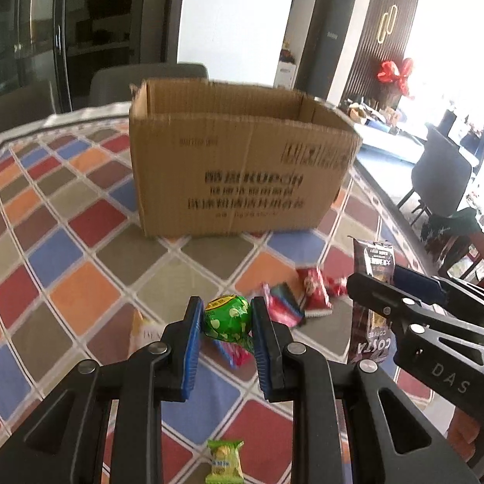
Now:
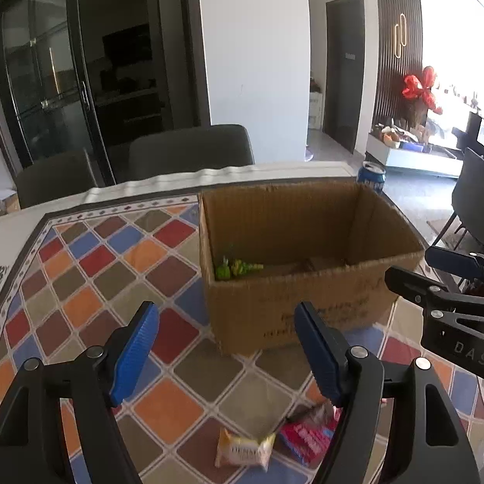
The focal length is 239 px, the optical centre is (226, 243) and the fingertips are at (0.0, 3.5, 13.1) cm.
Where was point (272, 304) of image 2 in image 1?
[194, 152]
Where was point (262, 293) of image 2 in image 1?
[182, 131]
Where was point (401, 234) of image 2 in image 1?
[336, 123]
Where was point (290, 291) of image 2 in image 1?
[210, 133]
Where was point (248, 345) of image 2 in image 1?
[172, 220]
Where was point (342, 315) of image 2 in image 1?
[274, 195]
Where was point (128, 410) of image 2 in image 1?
[44, 297]
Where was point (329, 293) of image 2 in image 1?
[254, 148]
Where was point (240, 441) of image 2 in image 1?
[152, 323]
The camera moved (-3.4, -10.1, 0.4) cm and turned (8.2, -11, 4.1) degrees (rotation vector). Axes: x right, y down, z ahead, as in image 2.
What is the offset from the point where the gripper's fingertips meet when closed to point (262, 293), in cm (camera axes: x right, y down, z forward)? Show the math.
Match in image 1: (182, 131)
Lens distortion: too large to triangulate
Depth by eye: about 18.3 cm
Right of the camera: about 2.8 cm
Down from the camera: about 4.0 cm
From the fingertips = (right, down, depth) - fingertips = (2.8, 4.0, 18.3) - (0.0, 3.5, 13.1) = (2.8, 0.5, 5.2) cm
Between the fingers? no
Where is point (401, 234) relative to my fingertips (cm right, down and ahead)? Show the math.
Match in image 1: (336, 123)
Lens distortion: too large to triangulate
Depth by eye: about 22.3 cm
Right of the camera: about 20.4 cm
Down from the camera: about -1.0 cm
From the fingertips = (right, down, depth) - fingertips = (20.4, -1.0, 22.3) - (0.0, 3.5, 13.1) = (20.4, -4.5, 9.2) cm
Between the fingers? no
